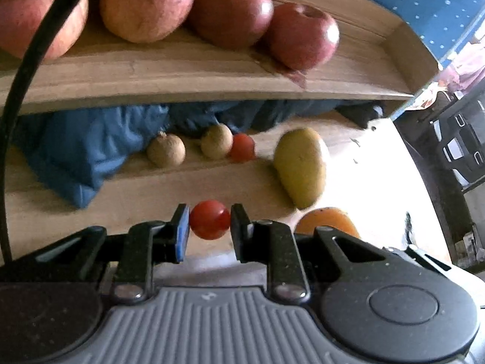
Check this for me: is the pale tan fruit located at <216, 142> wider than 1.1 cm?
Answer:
yes
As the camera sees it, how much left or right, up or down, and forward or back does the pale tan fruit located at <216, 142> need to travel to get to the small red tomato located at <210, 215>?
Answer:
left: 0.5 cm, then down: 3.9 cm, then back: 9.4 cm
